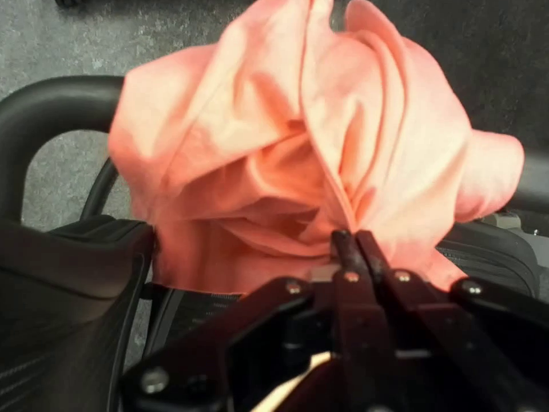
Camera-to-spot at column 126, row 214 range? 89.6 centimeters.
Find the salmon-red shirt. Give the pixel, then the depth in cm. column 247, row 143, 16.4 centimeters
